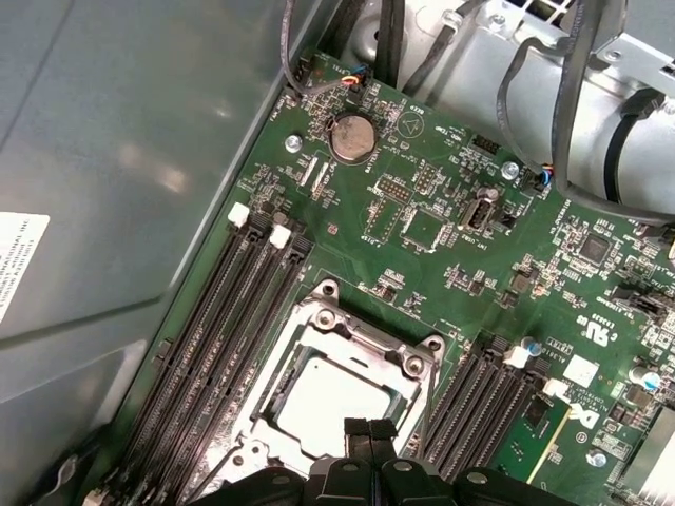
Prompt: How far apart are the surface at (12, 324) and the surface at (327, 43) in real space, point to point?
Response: approx. 178 millimetres

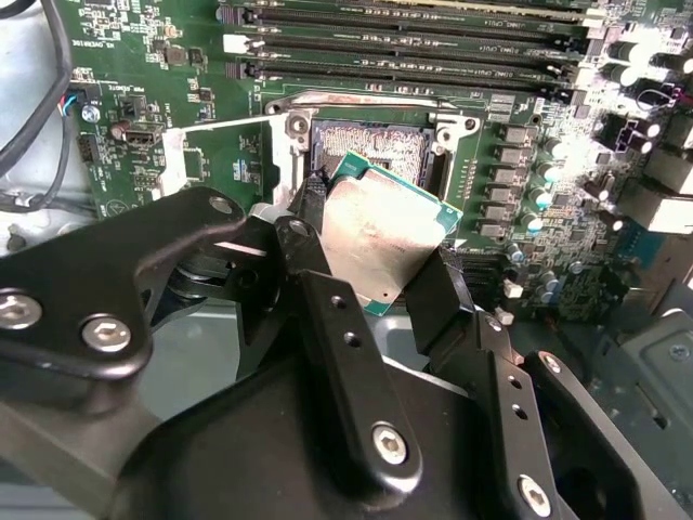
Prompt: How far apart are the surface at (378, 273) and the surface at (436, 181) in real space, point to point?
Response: approx. 91 millimetres

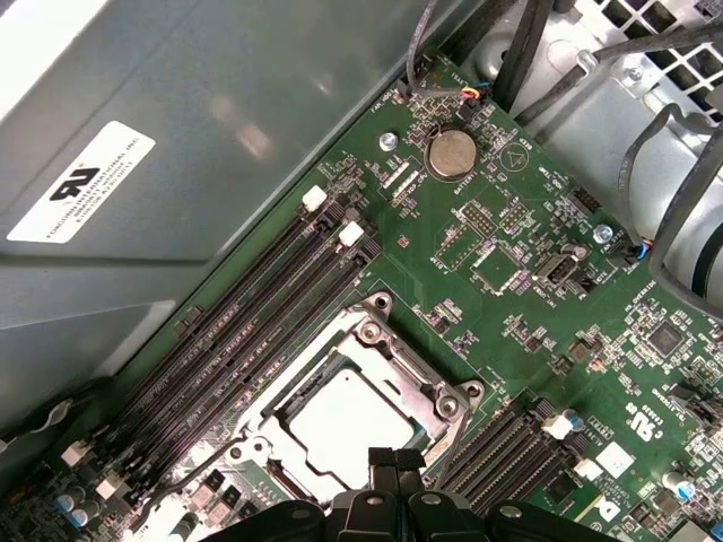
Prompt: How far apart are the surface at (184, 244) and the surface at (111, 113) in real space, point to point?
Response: approx. 79 millimetres

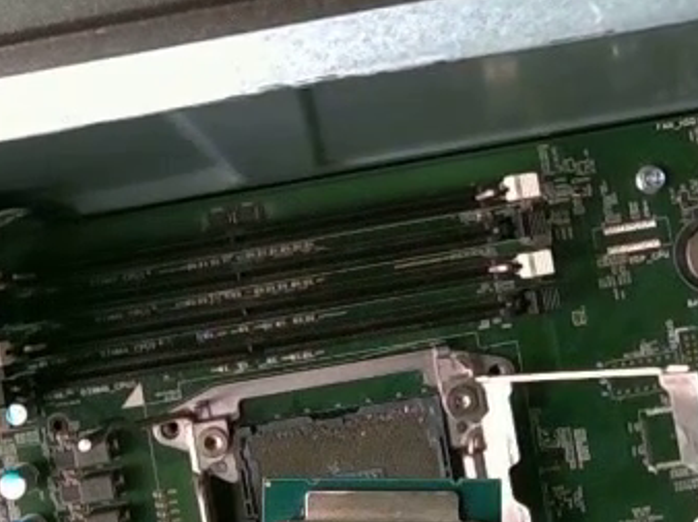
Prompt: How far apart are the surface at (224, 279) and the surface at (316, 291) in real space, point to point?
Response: approx. 27 millimetres

